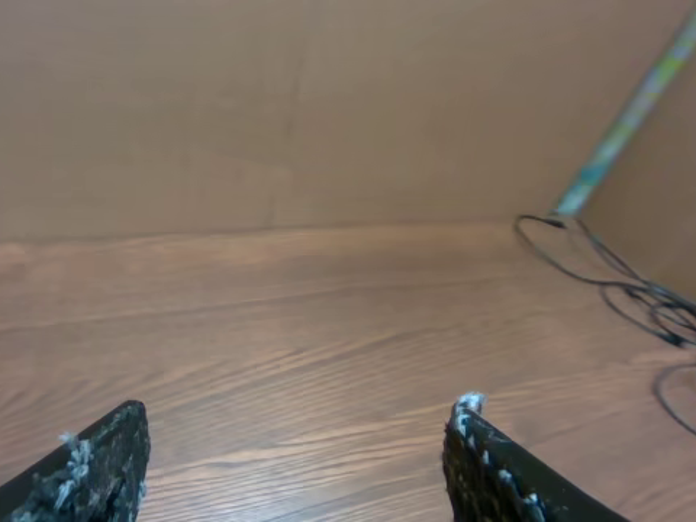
Query: What's the distance to pixel column 311, row 303 from the camera position?
A. 691 mm
B. 1288 mm
C. 2400 mm
Result: A. 691 mm
Query: What's the distance to pixel column 622, row 313 from the camera position?
A. 439 mm
B. 3633 mm
C. 888 mm
D. 1796 mm
Result: C. 888 mm
Query: What's the distance to pixel column 416, row 105 from the camera position?
A. 3324 mm
B. 1593 mm
C. 763 mm
Result: C. 763 mm
Query: What's the distance to pixel column 7, row 373 from the camera position?
A. 1872 mm
B. 479 mm
C. 946 mm
D. 3702 mm
Result: B. 479 mm
Query: What's the distance to pixel column 206, row 268 from the camera position?
A. 1215 mm
B. 386 mm
C. 684 mm
Result: C. 684 mm
Query: What's the distance to pixel column 386, row 360 from the camera position?
A. 330 mm
B. 648 mm
Result: B. 648 mm
Query: How far away does pixel column 434, row 118 sit from the point where this was shot?
A. 797 mm
B. 1660 mm
Result: A. 797 mm
